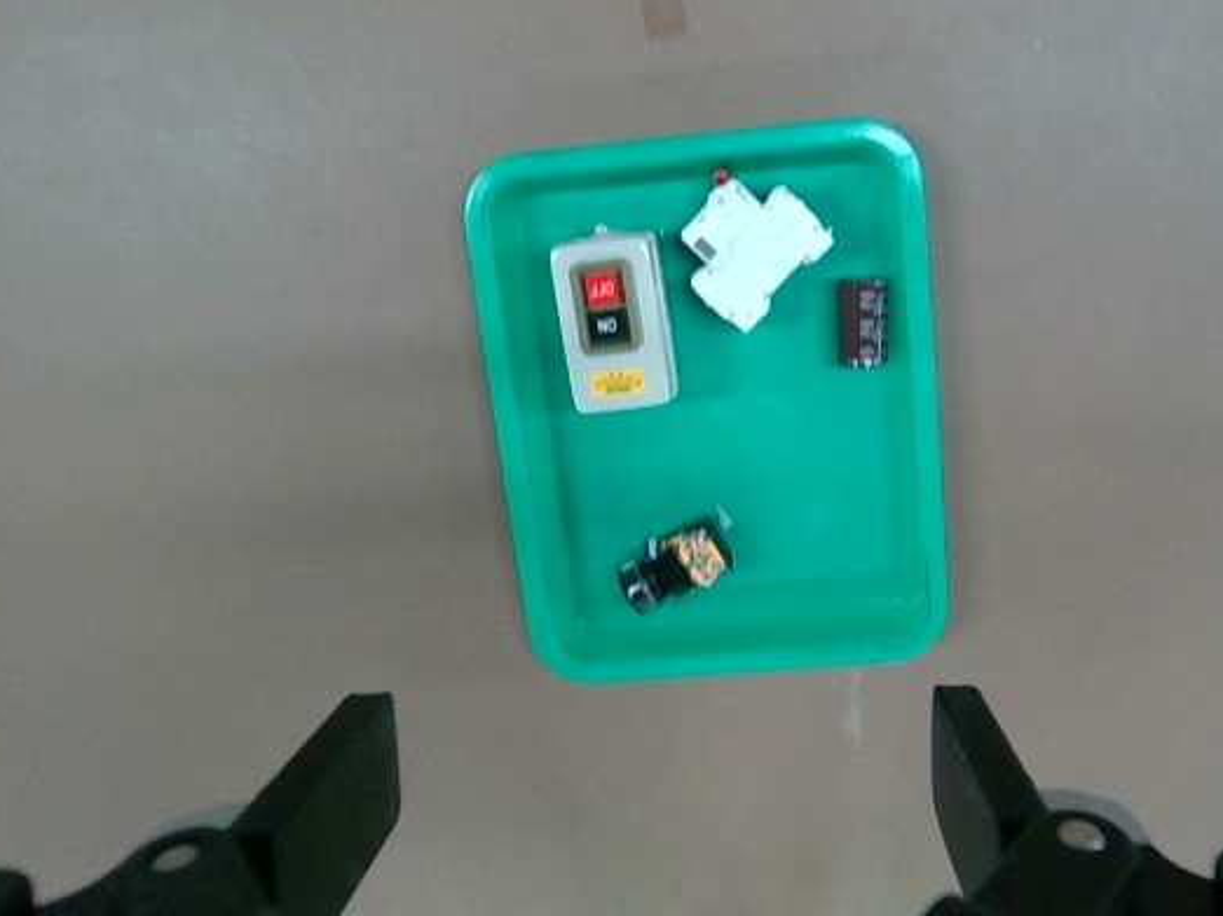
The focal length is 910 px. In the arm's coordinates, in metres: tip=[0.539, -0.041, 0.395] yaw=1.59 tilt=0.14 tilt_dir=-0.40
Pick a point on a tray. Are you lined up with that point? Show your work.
Tray: pixel (821, 453)
Spot straight below the gripper: (746, 323)
Gap right in the image ≈ 0.045 m
Gap up in the image ≈ -0.082 m
Image right, in the arm's axes = (cos(yaw), sin(yaw)) = (cos(1.59), sin(1.59)) = (-0.019, 1.000)
Image up, in the arm's axes = (-sin(yaw), cos(yaw)) = (-1.000, -0.019)
Move = gap right * image right + gap up * image up = 0.045 * (-0.019, 1.000) + (-0.082) * (-1.000, -0.019) = (0.081, 0.047) m
Target = tip + move = (0.539, -0.041) + (0.081, 0.047) = (0.620, 0.006) m
Distance to move = sqrt(0.081^2 + 0.047^2) = 0.094 m
Lined up (within 0.02 m)? 0.094 >= 0.02, so no
